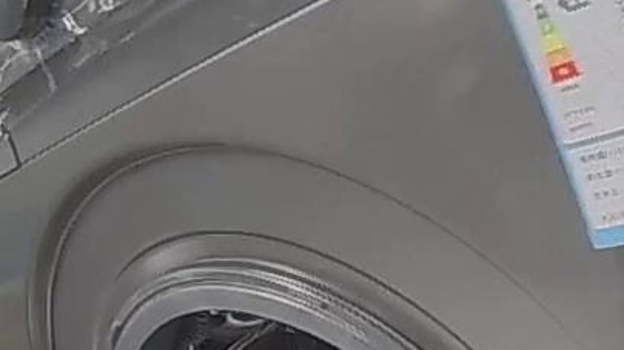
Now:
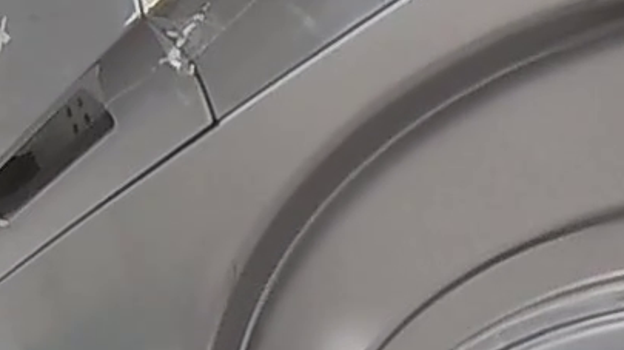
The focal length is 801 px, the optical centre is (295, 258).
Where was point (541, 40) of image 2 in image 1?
[147, 153]
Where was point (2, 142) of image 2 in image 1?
out of view
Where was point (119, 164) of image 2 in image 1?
out of view
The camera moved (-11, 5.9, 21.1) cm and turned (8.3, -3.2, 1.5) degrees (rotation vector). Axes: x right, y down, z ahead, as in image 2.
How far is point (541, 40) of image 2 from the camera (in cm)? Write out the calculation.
Same point in image 1: (147, 153)
Lens distortion: too large to triangulate
Estimated depth ≈ 18.2 cm
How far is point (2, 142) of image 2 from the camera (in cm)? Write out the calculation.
Same point in image 1: out of view, so can't triangulate
Estimated depth ≈ 32.1 cm
